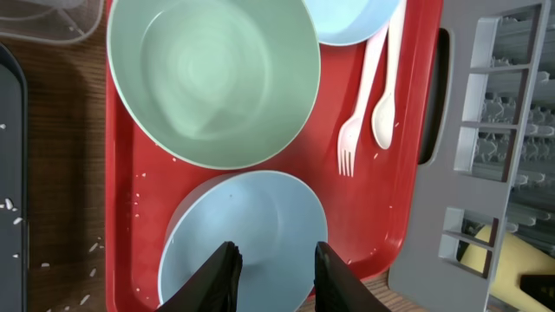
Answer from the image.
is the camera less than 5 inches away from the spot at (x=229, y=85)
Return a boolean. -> false
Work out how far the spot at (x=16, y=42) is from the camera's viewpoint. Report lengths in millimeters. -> 141 millimeters
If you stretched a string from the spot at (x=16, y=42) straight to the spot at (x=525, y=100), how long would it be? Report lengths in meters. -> 0.361 meters
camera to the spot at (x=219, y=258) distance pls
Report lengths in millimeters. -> 78 millimeters
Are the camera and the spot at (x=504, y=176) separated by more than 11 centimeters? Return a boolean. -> true
